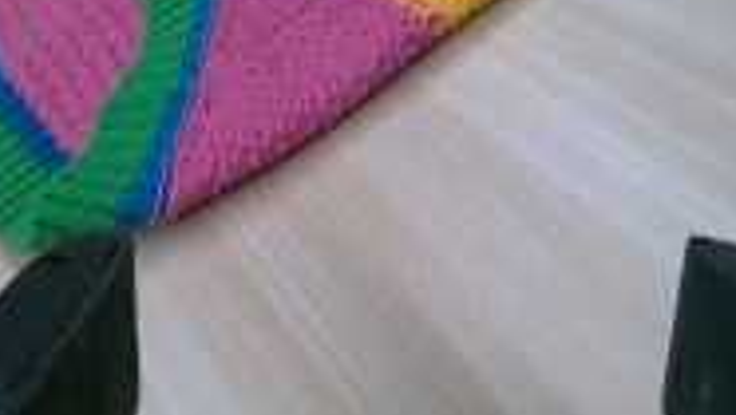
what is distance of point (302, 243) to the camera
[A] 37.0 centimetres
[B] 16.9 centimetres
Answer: [B]
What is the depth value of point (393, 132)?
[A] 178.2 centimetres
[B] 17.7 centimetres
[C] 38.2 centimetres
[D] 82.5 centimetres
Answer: [B]
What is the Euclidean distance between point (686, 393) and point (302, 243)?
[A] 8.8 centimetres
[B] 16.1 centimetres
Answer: [A]
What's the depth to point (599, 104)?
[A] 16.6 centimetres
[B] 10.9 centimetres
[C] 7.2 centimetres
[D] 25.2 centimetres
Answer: [A]
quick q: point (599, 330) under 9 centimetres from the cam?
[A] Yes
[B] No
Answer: [B]
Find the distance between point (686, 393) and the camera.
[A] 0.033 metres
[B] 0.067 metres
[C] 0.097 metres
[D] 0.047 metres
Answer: [C]
